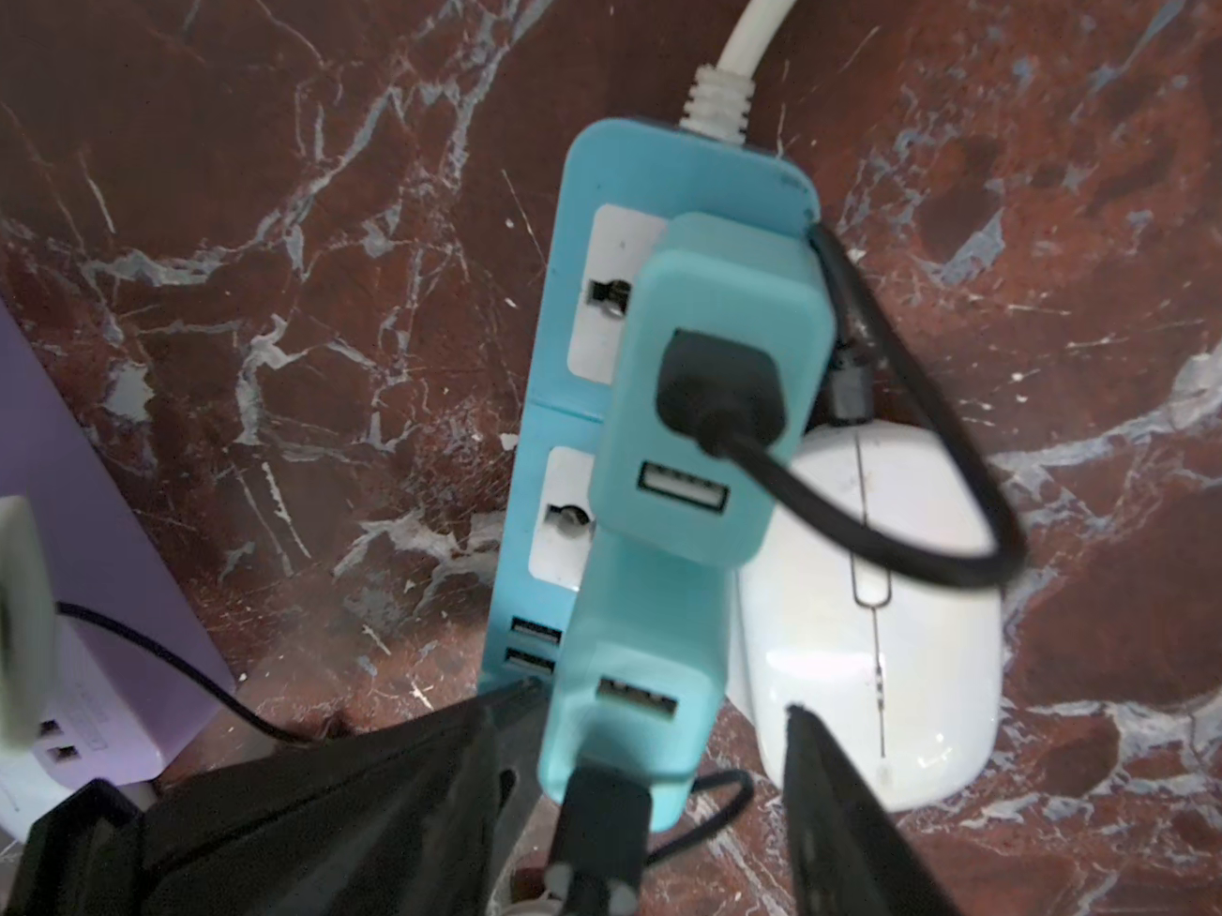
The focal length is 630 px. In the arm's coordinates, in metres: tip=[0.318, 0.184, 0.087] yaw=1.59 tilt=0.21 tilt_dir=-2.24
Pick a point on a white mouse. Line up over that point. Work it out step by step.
White mouse: at (877, 667)
Where the gripper would land: (640, 728)
Offset right in the image ~ 0.045 m
Offset up in the image ~ -0.023 m (measured parallel to the ground, though from here the point appears above the landing spot)
Image right, in the arm's axes = (cos(yaw), sin(yaw)) = (cos(1.59), sin(1.59)) = (-0.019, 1.000)
Image up, in the arm's axes = (-sin(yaw), cos(yaw)) = (-1.000, -0.019)
Move = offset right * image right + offset up * image up = 0.045 * (-0.019, 1.000) + (-0.023) * (-1.000, -0.019) = (0.022, 0.045) m
Target = tip + move = (0.318, 0.184) + (0.022, 0.045) = (0.340, 0.229) m
Distance to move = sqrt(0.022**2 + 0.045**2) = 0.050 m
Already lined up (within 0.02 m)? 0.050 >= 0.02, so no
